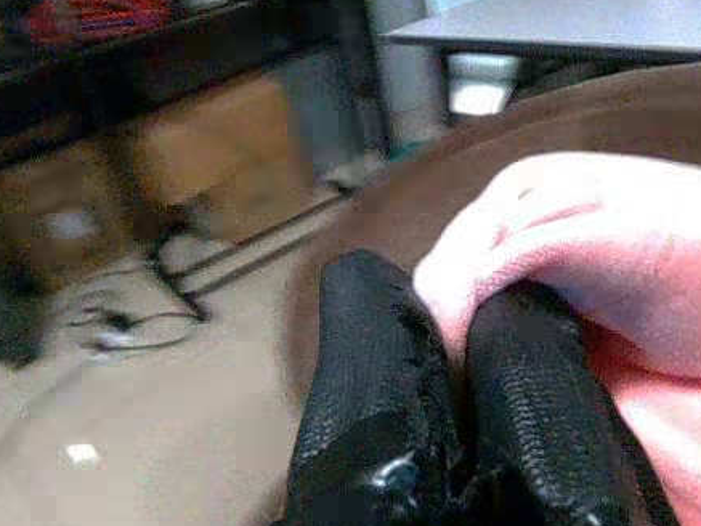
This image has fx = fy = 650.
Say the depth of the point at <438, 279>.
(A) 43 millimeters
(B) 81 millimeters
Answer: (B)
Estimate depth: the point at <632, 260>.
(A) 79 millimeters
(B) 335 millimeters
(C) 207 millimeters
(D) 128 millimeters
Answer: (A)
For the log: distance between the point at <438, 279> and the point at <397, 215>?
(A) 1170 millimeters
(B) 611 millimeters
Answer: (B)
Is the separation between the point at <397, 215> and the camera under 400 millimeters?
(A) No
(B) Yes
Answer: (A)
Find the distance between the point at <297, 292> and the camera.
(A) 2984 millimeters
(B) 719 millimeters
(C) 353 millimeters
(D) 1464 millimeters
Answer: (B)
